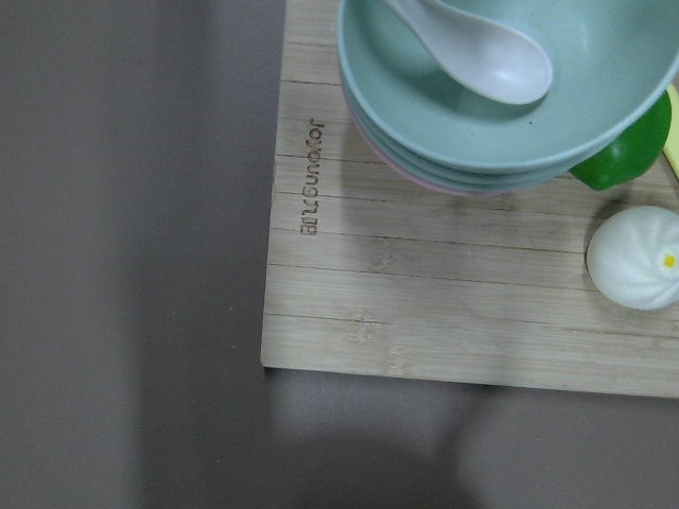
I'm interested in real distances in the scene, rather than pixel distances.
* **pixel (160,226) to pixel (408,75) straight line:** 18 centimetres.
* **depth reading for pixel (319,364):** 31 centimetres.
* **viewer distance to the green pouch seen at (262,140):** Not in view.
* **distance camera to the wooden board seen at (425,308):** 31 centimetres.
